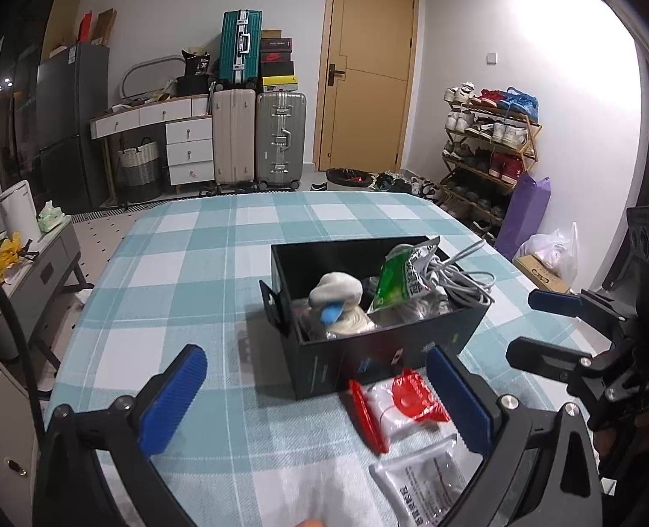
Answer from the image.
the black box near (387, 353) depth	0.6 feet
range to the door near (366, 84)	6.6 feet
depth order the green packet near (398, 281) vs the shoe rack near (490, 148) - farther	The shoe rack
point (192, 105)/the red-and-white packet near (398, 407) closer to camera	The red-and-white packet near (398, 407)
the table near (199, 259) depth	1.1 feet
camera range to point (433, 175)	7.1 feet
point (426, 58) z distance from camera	6.0 feet
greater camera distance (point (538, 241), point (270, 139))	Point (270, 139)
